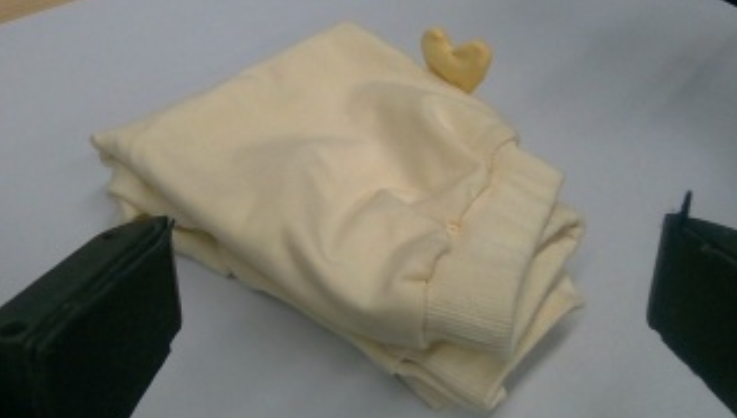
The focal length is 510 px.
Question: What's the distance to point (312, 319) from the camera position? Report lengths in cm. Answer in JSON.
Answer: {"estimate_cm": 21.6}

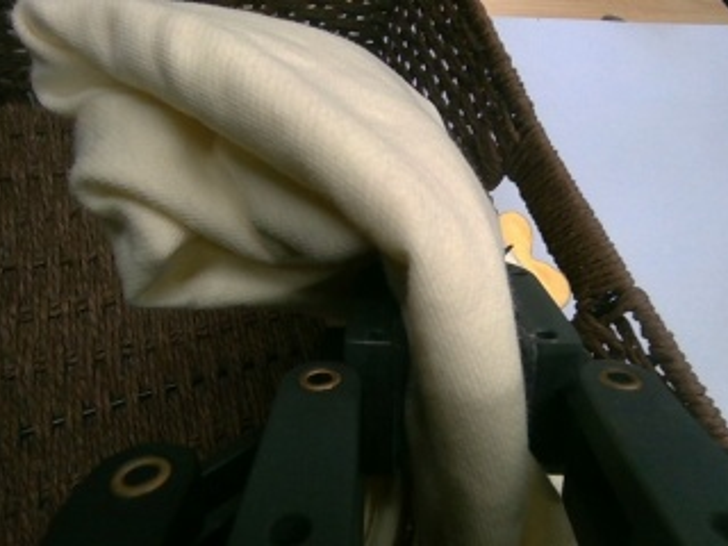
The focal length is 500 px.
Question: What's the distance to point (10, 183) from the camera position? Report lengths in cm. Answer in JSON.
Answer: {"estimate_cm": 25.8}

